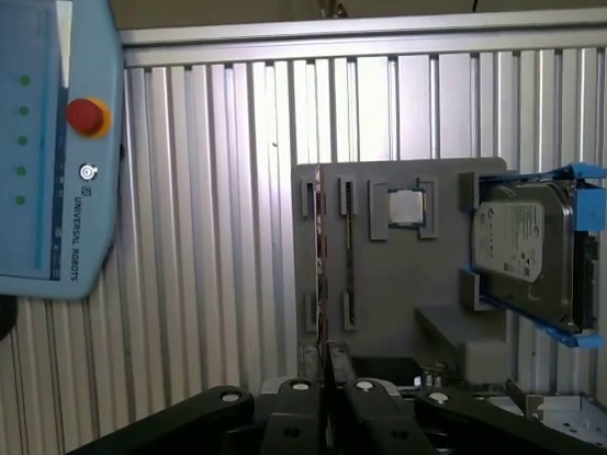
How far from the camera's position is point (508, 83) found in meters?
0.426

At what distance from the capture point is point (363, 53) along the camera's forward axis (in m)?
0.423

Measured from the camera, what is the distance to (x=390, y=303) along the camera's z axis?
432 mm

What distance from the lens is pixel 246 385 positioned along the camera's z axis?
44.1 centimetres

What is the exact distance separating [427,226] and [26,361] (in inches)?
17.07

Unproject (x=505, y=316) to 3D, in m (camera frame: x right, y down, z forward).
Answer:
(0.203, 0.090, 0.438)

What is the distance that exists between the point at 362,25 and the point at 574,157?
24.5cm

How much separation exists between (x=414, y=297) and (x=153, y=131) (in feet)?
1.013

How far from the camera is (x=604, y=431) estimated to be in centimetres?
39.2

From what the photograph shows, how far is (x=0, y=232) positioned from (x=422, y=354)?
428 millimetres

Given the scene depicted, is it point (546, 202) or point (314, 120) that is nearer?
point (546, 202)

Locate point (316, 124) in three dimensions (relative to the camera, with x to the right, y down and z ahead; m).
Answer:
(0.013, -0.101, 0.428)

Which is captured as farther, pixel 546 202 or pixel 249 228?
pixel 249 228

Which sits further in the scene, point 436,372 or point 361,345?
point 361,345

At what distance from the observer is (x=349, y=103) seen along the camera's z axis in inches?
16.80

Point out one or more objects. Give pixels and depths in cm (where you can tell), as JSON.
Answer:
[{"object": "blue teach pendant", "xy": [15, 133], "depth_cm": 39.6}, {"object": "ram", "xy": [319, 265]}, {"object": "small square chip", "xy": [407, 205], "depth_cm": 41.8}]

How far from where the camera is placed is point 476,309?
0.396m

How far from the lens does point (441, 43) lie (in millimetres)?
423
